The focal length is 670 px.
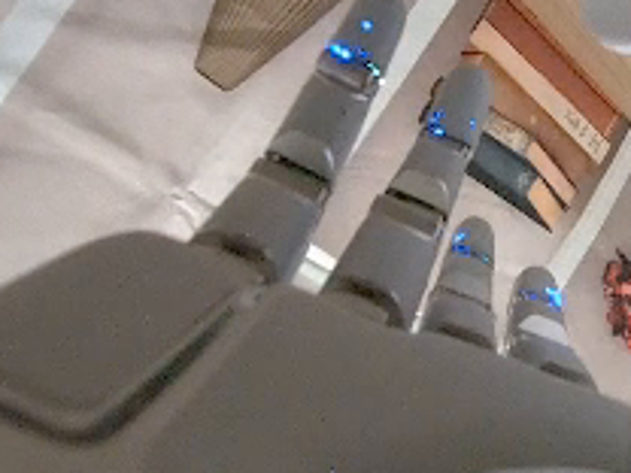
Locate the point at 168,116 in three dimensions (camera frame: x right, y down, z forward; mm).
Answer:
(-70, -57, 362)

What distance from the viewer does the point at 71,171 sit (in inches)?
14.38

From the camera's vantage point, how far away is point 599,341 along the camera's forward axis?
17.58 inches

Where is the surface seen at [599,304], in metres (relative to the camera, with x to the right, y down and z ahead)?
(0.196, 0.045, 0.438)

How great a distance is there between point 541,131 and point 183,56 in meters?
0.208

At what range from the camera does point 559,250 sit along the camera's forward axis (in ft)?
1.376

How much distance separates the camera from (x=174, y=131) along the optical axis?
1.197 ft

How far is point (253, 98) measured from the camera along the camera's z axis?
1.195 feet

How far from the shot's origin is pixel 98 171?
0.367 meters

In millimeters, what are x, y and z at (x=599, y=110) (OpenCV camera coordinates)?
(182, -74, 399)

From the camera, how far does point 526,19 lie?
37.3cm

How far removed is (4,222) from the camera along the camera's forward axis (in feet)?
1.211

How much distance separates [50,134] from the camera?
35.9cm

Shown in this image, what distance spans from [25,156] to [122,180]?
43 mm
